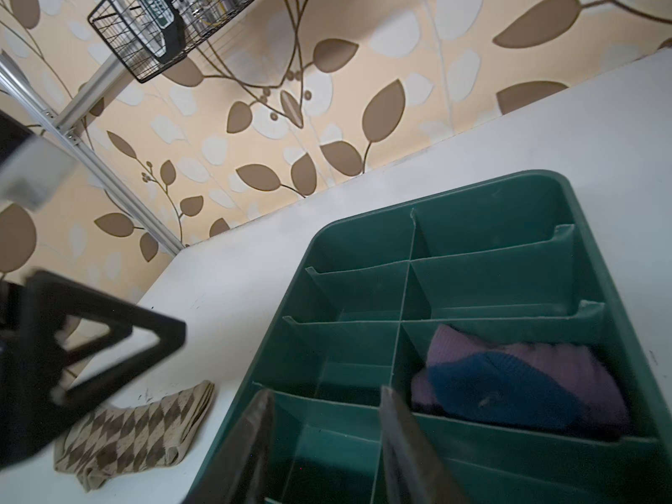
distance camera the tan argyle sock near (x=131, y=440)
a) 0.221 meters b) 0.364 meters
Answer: b
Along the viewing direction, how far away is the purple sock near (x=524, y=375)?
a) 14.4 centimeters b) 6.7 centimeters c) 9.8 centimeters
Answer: a
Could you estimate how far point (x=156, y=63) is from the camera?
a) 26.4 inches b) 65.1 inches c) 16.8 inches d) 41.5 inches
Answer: c
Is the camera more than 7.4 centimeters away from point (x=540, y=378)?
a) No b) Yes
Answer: b
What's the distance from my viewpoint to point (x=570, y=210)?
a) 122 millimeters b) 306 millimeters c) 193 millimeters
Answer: c
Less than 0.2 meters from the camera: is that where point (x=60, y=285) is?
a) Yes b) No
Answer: a
